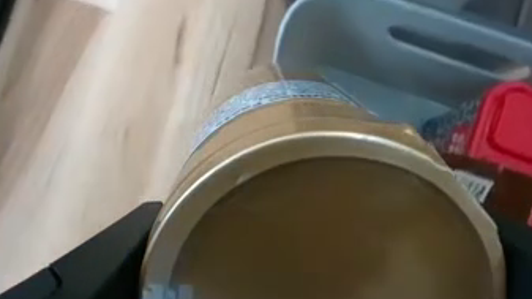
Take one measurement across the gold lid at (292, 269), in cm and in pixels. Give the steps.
Actual span ≈ 5.5 cm
Opposite edges: (146, 268), (502, 271)
Span in pixels = √((502 - 146)² + (271 - 268)²) = 356 px
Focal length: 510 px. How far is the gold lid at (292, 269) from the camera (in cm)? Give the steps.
Depth = focal length · actual span / span in pixels = 510 · 5.5 / 356 = 7.9 cm
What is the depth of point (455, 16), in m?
0.18
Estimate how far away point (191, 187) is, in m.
0.08
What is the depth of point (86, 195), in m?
0.26
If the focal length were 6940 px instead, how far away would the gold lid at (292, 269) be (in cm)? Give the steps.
Depth = focal length · actual span / span in pixels = 6940 · 5.5 / 356 = 107.2 cm
